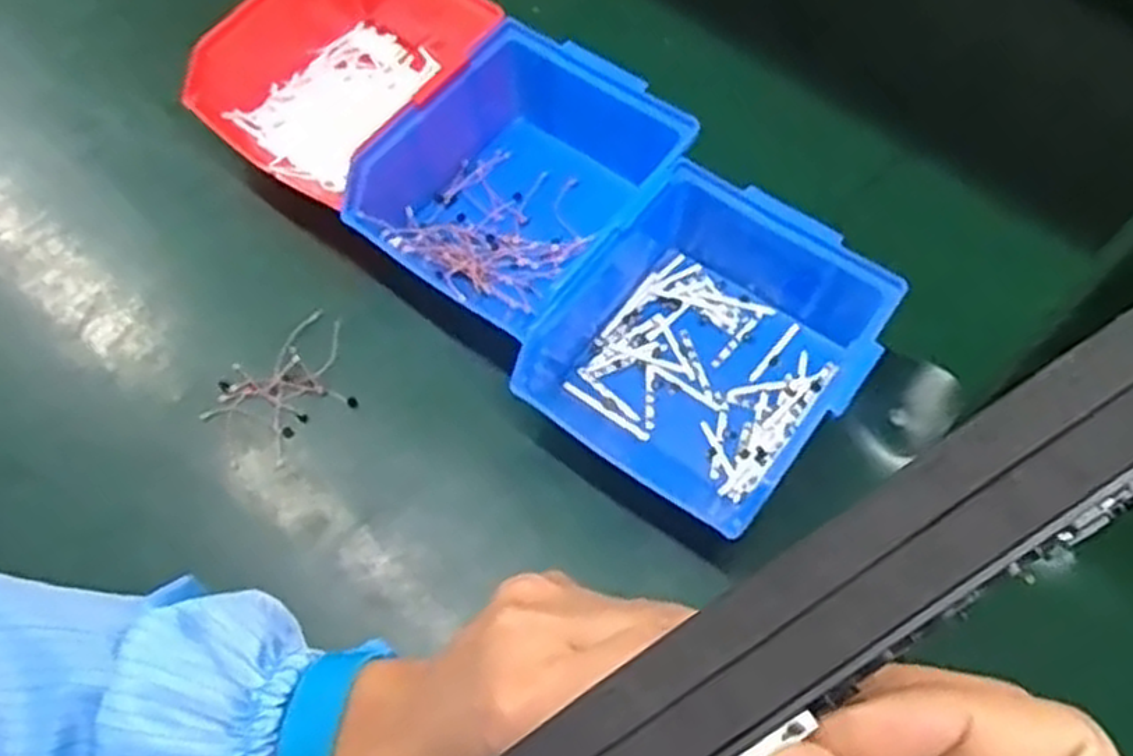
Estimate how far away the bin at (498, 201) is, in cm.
49.2
